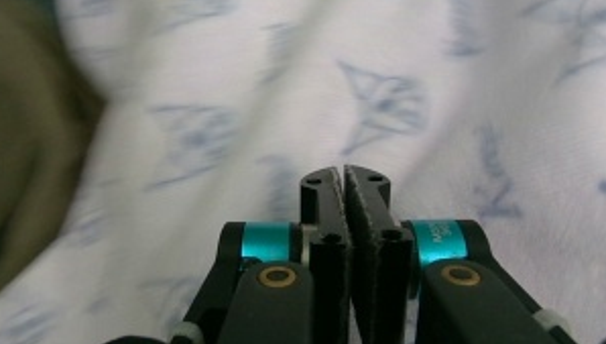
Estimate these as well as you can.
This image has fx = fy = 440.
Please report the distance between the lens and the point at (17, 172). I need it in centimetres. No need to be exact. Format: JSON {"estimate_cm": 21}
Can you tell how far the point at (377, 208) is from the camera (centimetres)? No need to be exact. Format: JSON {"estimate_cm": 9}
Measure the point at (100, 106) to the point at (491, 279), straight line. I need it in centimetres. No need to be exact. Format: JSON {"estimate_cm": 25}
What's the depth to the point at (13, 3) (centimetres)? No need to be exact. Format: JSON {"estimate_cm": 27}
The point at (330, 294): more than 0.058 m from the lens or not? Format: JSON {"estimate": true}
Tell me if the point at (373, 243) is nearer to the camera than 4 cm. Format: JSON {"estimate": false}
